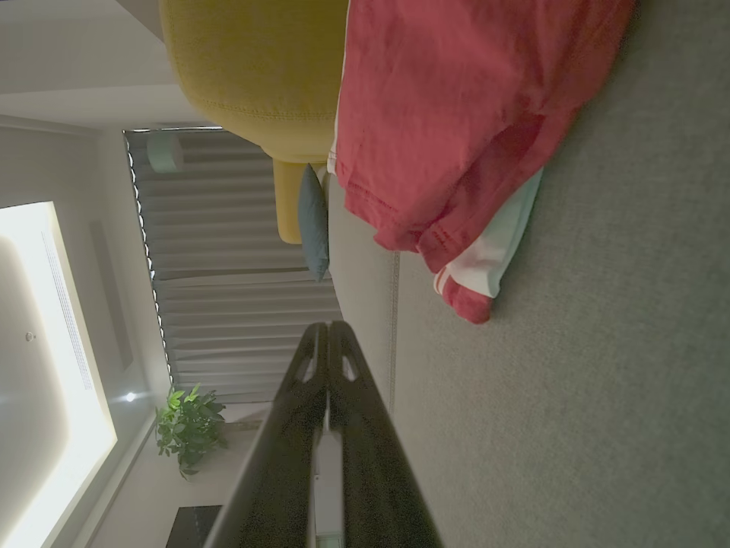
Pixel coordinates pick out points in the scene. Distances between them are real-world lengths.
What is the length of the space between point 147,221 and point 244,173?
3.606 feet

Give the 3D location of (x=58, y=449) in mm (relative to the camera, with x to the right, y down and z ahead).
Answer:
(-2248, 1281, 2401)

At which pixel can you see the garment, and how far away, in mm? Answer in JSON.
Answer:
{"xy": [446, 114], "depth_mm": 165}

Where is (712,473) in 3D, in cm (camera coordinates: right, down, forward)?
(10.5, 6.0, 11.4)

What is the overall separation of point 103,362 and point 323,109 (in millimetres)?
3740

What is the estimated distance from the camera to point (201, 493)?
9.669ft

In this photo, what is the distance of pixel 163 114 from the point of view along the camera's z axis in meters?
2.523

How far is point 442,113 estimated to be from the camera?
6.61 inches

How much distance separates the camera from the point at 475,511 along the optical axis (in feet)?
0.800

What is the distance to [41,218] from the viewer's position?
246.7 cm

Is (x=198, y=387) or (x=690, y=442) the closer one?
(x=690, y=442)

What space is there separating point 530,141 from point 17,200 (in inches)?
128.65

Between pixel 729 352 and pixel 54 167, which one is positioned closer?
pixel 729 352

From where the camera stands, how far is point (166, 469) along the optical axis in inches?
126.09

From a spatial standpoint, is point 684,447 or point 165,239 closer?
point 684,447

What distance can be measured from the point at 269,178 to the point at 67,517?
3294mm

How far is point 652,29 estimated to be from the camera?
13.0 cm

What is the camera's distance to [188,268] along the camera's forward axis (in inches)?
149.17
